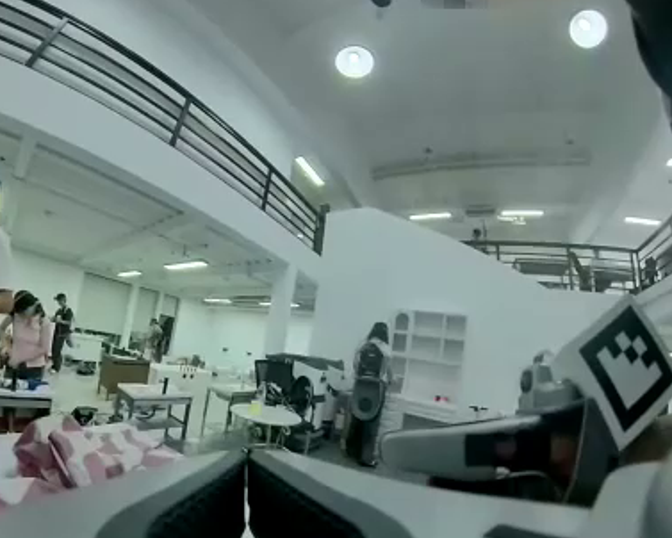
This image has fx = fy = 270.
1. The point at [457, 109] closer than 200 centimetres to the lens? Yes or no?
no
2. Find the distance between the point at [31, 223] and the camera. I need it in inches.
I'd estimate 106 inches.
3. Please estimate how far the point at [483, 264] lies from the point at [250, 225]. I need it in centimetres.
It's about 310 centimetres.
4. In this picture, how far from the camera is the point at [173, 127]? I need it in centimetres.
Its depth is about 237 centimetres.
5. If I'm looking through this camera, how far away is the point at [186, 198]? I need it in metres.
The camera is 2.33 metres from the point at [186, 198].
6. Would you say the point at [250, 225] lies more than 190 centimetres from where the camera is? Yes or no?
yes
